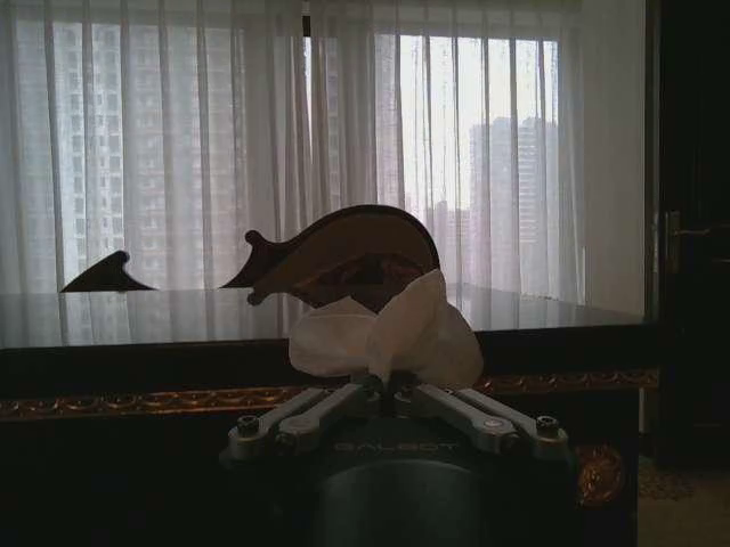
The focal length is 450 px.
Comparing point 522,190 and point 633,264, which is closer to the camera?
point 633,264

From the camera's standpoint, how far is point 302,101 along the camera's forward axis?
2.484m

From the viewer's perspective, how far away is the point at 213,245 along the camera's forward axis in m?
2.431

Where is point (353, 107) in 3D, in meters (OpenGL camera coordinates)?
(-0.033, 0.952, -2.530)

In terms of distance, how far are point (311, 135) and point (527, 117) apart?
1283 mm

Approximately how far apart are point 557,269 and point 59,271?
2797 millimetres

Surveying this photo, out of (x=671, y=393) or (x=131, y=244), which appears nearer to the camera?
(x=671, y=393)

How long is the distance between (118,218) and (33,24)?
107.6 cm

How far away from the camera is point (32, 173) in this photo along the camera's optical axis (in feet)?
7.595

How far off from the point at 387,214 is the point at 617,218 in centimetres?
100.6

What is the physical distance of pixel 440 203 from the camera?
2.594m

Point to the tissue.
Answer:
(388, 333)

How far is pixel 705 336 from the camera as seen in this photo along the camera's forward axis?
65.33 inches

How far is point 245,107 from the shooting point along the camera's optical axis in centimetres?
244.0

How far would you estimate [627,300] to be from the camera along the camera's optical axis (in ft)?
6.168

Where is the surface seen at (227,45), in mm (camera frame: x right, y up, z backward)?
(-716, 1257, -2420)

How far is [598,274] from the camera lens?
6.837 ft
